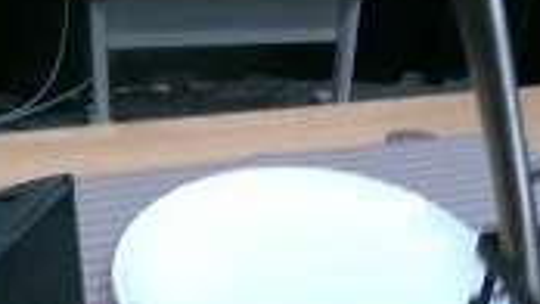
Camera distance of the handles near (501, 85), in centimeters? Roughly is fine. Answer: That's 17cm.
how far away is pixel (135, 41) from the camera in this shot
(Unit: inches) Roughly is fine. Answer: Looks like 72in.
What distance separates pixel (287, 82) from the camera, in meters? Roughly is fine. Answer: It's about 2.31m away.
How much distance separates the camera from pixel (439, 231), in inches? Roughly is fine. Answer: The depth is 16in.
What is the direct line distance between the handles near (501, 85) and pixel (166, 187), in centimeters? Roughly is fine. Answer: My estimate is 30cm.
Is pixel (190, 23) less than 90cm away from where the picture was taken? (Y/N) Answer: N.
